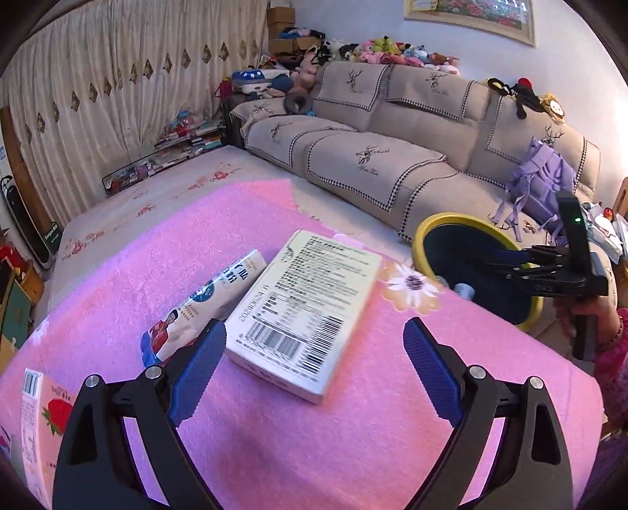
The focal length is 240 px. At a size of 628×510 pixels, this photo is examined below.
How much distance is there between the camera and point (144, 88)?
4.634 ft

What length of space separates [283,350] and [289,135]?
57.53 inches

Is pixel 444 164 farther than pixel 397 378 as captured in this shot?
Yes

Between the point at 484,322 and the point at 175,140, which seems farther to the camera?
the point at 175,140

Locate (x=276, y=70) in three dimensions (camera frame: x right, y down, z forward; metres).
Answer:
(-0.311, -1.671, 1.641)

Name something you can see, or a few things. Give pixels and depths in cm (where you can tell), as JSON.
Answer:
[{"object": "strawberry carton", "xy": [39, 411]}, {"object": "purple bag", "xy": [545, 184]}, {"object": "pink tablecloth", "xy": [274, 439], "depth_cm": 11.3}, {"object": "bin", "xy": [431, 223], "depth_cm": 33.1}, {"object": "milk carton", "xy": [44, 431]}, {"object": "white barcoded box", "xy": [306, 309], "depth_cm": 14.4}]

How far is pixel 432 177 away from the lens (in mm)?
896

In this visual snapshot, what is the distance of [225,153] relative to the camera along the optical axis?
181.8 centimetres

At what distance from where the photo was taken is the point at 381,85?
4.242 ft

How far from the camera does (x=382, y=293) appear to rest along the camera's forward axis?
0.192 m

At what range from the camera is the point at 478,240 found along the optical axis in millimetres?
357

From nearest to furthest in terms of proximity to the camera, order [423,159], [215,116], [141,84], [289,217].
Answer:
[289,217] → [423,159] → [141,84] → [215,116]

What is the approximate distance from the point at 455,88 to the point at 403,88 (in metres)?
0.352

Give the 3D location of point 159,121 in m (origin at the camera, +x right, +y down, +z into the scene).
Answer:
(-1.507, -1.362, 1.752)

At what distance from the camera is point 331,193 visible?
1.288m

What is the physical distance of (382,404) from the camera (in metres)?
0.129

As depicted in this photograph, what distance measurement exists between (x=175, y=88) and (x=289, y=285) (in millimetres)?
2566

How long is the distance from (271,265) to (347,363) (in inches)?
3.31
